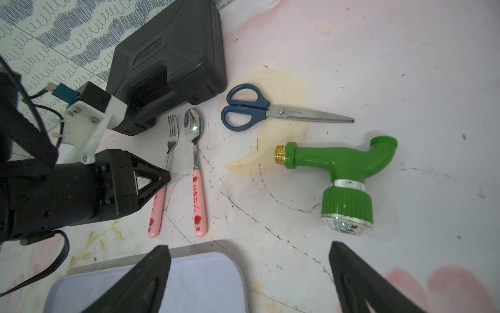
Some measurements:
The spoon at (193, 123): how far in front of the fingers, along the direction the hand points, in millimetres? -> 199mm.
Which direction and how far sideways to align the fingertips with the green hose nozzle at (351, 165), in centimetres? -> Right: 9.1cm.
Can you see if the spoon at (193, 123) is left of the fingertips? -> Yes.
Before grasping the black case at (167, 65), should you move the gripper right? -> No.
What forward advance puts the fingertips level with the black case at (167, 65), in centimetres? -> 22.4cm.
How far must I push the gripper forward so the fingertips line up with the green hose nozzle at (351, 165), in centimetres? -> 7.2cm.
